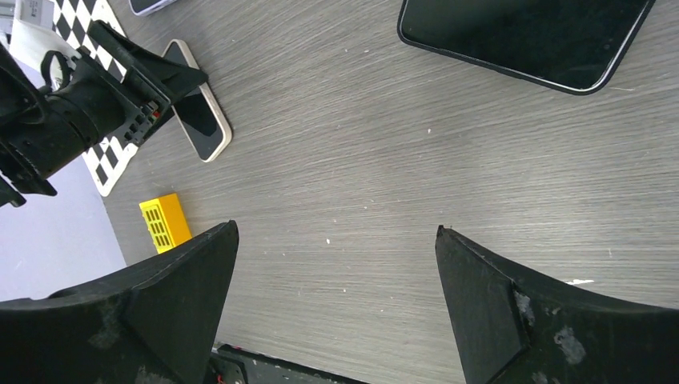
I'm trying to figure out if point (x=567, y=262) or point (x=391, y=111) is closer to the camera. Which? point (x=567, y=262)
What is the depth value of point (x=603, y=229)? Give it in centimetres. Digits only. 25
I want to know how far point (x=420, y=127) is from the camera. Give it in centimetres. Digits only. 30
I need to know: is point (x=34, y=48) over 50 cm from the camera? No.
